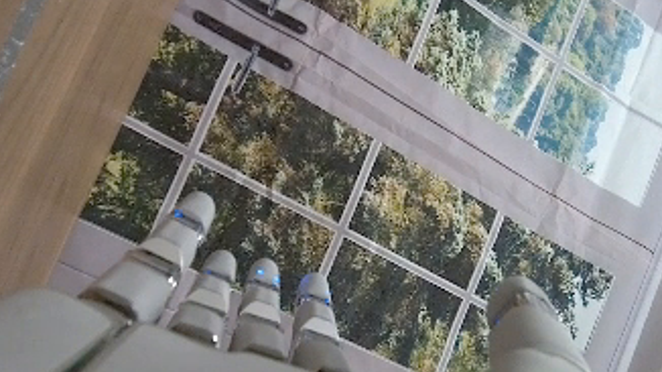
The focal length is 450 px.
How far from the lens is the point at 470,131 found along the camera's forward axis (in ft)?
2.001

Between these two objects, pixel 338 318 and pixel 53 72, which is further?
pixel 338 318

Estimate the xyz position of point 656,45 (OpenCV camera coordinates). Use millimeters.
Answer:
(473, -184, 682)

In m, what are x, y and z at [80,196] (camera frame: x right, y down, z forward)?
(-0.263, 0.012, 0.477)

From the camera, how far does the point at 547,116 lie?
638 millimetres

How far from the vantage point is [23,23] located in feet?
0.896

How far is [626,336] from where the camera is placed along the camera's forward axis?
2.094ft

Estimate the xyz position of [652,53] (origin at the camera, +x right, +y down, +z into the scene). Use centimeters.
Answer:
(46.7, -17.3, 68.0)

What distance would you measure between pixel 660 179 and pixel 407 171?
0.395 m

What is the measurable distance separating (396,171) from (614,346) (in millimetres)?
404

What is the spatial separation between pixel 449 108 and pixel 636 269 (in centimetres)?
35.8

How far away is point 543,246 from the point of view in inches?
24.43

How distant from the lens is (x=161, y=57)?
1.767 ft

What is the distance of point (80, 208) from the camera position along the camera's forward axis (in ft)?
1.613

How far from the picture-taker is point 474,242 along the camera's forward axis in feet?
1.965

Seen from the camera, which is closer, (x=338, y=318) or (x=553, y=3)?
(x=338, y=318)

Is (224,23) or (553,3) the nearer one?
(224,23)

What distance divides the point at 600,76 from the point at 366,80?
0.346m

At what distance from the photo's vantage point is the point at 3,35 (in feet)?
0.851

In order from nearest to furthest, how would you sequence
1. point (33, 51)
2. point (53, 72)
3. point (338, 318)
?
point (33, 51) < point (53, 72) < point (338, 318)

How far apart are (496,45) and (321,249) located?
13.60 inches

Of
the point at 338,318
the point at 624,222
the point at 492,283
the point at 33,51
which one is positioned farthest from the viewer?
the point at 624,222

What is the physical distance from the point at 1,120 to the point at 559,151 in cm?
63.0
